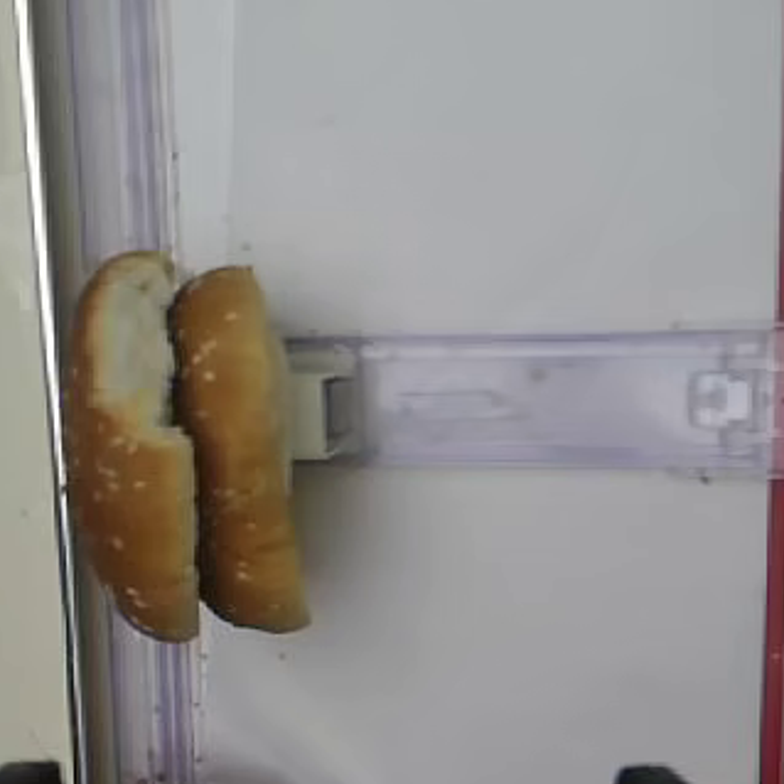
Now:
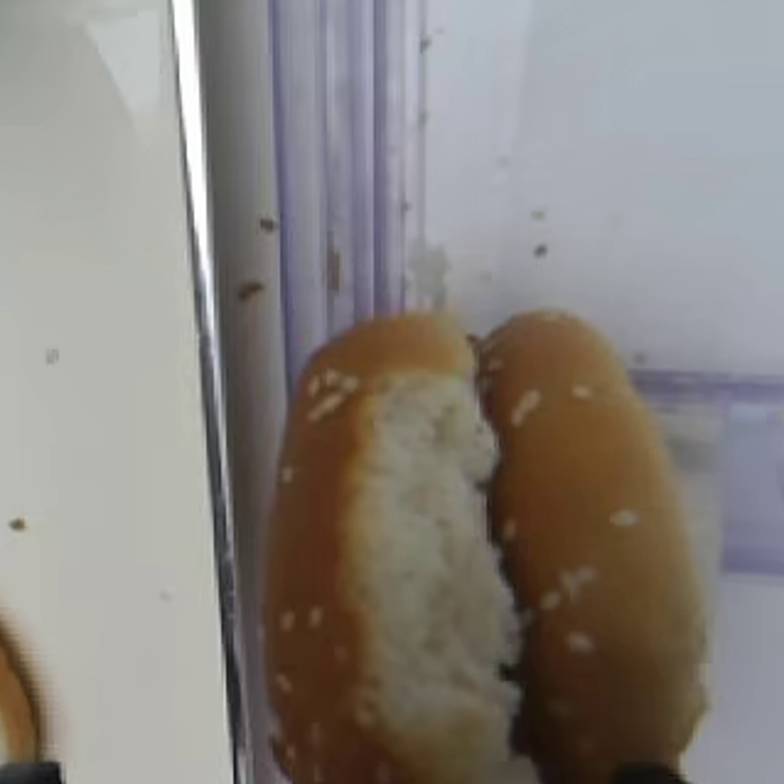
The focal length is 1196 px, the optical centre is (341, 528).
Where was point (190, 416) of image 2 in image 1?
[42, 383]
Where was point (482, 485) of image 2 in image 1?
[162, 307]
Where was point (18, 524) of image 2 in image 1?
out of view
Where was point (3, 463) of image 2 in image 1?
out of view
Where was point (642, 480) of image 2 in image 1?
[240, 298]
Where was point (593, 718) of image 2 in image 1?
[216, 415]
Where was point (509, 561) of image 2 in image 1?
[178, 347]
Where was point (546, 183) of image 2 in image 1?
[248, 228]
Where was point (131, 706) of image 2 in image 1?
out of view
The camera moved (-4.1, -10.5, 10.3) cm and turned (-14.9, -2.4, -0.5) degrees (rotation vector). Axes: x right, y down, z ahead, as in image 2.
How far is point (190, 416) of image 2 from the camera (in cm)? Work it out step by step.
In image 1: (42, 383)
Lens distortion: small
Corrected for the turn = (42, 383) rotated by (14.9, 2.4, 0.5) degrees = (79, 50)
Parallax in y = 50 - 416 = -366 px
Pixels from centre = 50 - 528 = -478 px
Depth = (focal length * move down - pixels from centre * move ahead) / parallax = (1196 * (-10.5) - (-478) * 10.3) / (-366) = (-12558 - (-4923.4)) / (-366) = -7634.6 / (-366) = 20.9 cm
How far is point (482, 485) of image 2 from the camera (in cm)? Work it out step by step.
In image 1: (162, 307)
Lens distortion: small
Corrected for the turn = (162, 307) rotated by (14.9, 2.4, 0.5) degrees = (203, -38)
Parallax in y = -38 - 485 = -523 px
Pixels from centre = -38 - 528 = -566 px
Depth = (focal length * move down - pixels from centre * move ahead) / parallax = (1196 * (-10.5) - (-566) * 10.3) / (-523) = (-12558 - (-5829.8)) / (-523) = -6728.2 / (-523) = 12.9 cm
